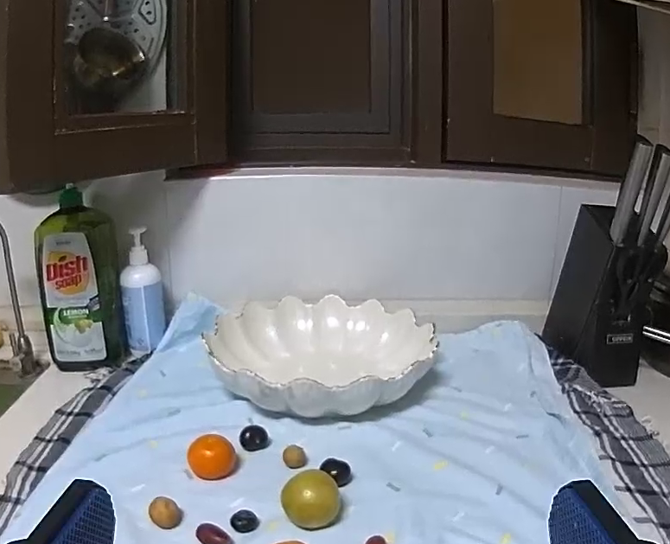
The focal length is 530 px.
foreground pick, point (573, 489) vs point (548, 22) - point (573, 489)
Euclidean point (425, 414)–point (535, 75) - 23in
farther object (point (368, 507) | point (453, 131)) - point (453, 131)
Euclidean point (453, 131)–point (573, 489) - 30in
